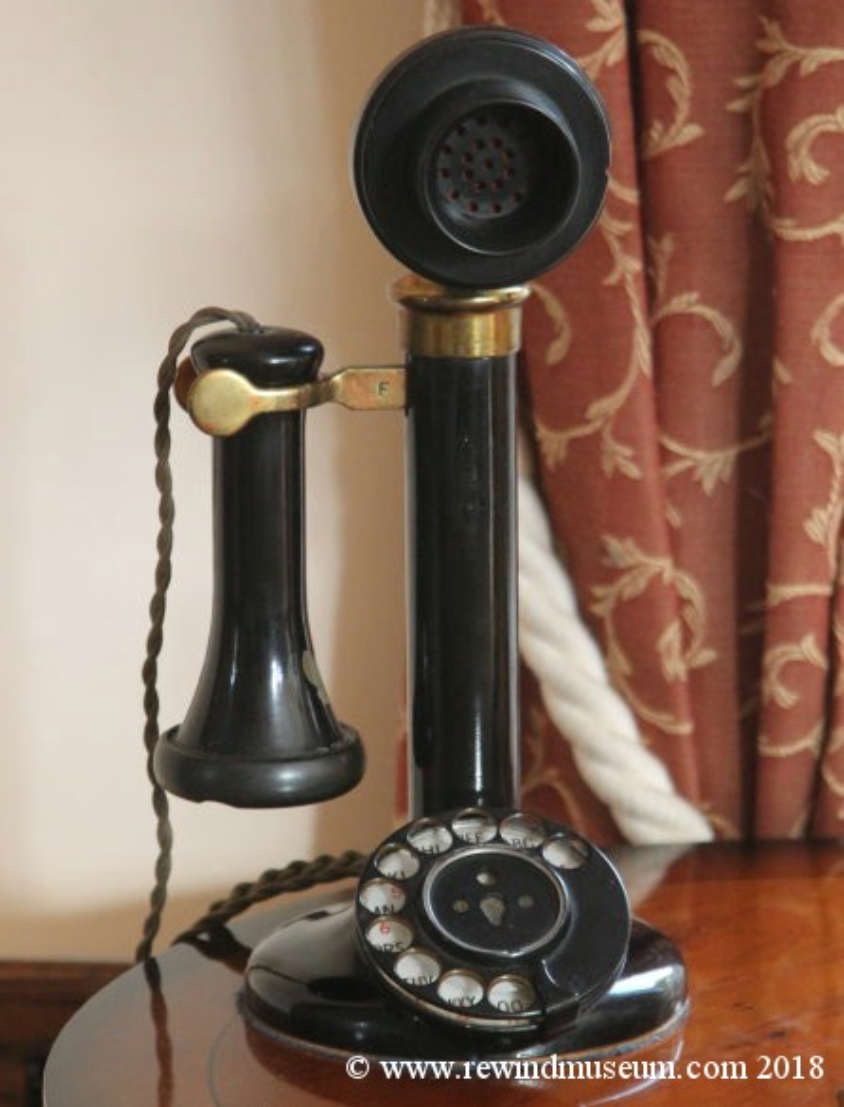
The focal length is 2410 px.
For the twisted black cord at column 158, row 602 versus the white rope tieback at column 591, row 693, closer to the camera is the twisted black cord.
Seen from the camera, the numbered dial ring at column 492, row 918 lies at a depth of 74.0 centimeters.
The scene depth at the surface at column 763, row 462 is 97.4 centimeters.
Between the round telephone base at column 385, row 1026 and the numbered dial ring at column 492, row 918, the distance is 4.6 centimeters.
